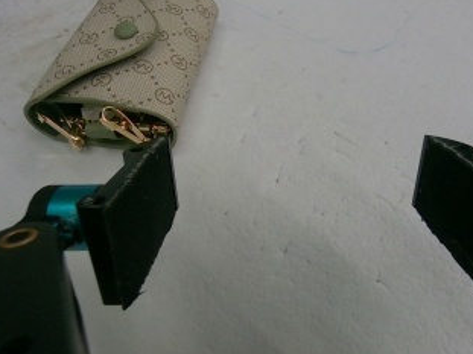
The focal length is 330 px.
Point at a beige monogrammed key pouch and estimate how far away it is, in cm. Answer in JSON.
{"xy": [108, 97], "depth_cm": 13.5}
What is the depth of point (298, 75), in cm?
19.2
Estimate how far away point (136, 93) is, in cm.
14.0
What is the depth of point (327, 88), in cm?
18.8
